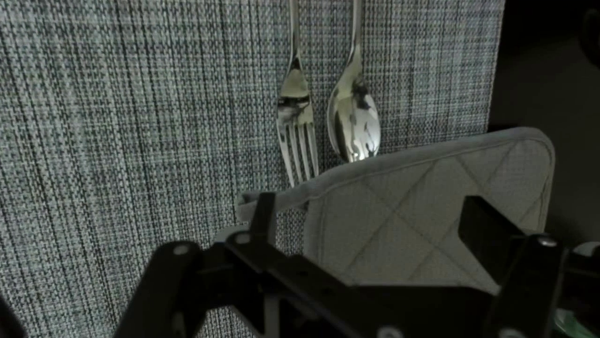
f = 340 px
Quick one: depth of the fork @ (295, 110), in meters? Roughly 0.194 meters
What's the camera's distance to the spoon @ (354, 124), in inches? Roughly 7.7 inches
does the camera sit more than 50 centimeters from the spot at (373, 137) No
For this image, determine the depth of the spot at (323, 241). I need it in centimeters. Roughly 20.1 centimeters
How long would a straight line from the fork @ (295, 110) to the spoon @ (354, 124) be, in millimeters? Roughly 34 millimeters
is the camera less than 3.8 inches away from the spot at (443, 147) No
